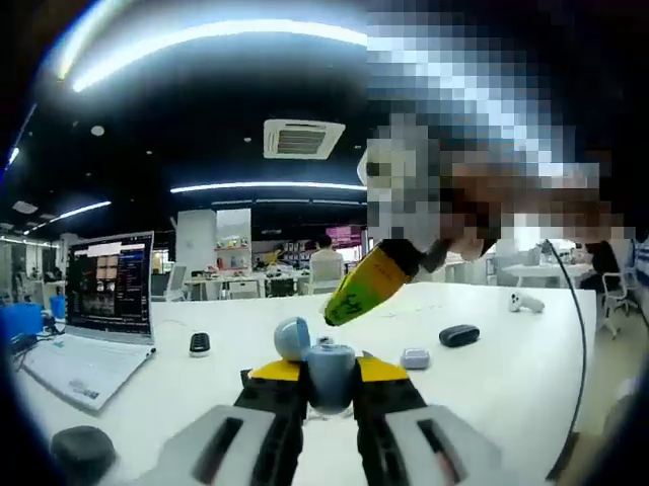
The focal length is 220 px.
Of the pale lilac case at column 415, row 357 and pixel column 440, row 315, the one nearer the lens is the pale lilac case at column 415, row 357.
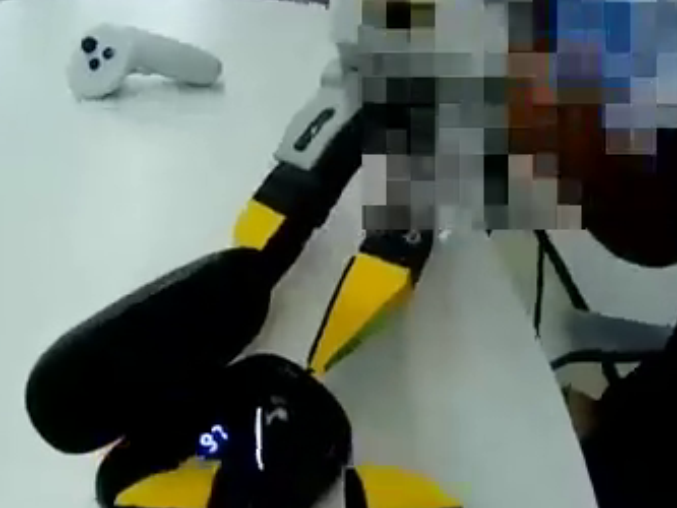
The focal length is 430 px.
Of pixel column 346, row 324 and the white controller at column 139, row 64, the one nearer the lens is pixel column 346, row 324.
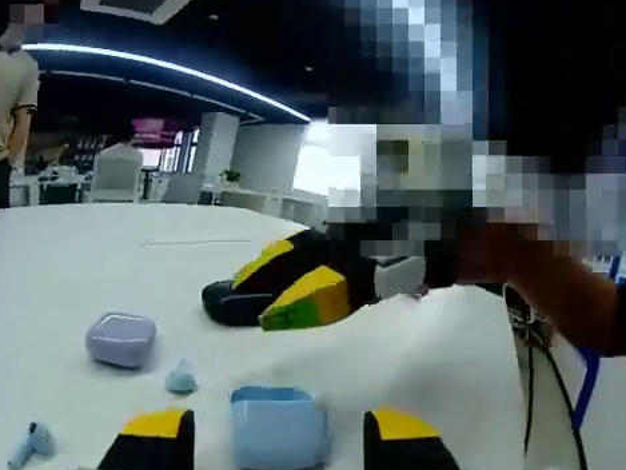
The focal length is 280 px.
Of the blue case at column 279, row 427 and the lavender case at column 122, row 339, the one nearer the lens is the blue case.
